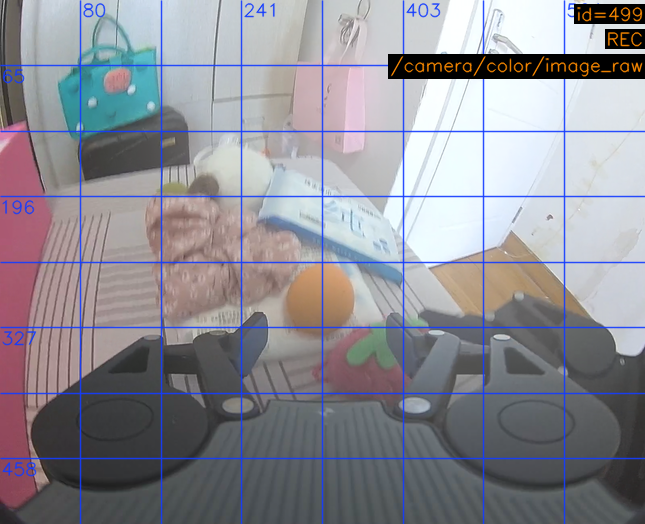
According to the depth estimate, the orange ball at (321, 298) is 17 cm from the camera.
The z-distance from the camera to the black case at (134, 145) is 69 cm.
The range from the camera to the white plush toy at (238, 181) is 22 cm.
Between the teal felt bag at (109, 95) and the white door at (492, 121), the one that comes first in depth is the teal felt bag.
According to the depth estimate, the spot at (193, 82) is 86 cm from the camera.
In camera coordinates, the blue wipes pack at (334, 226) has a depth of 24 cm.
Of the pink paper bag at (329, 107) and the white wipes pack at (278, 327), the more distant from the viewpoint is the pink paper bag.
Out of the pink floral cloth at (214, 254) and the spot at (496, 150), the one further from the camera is the spot at (496, 150).
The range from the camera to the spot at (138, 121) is 70 cm.
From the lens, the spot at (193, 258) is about 16 cm away.
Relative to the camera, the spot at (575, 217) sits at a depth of 107 cm.
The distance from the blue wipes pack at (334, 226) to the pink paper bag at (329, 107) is 73 cm.
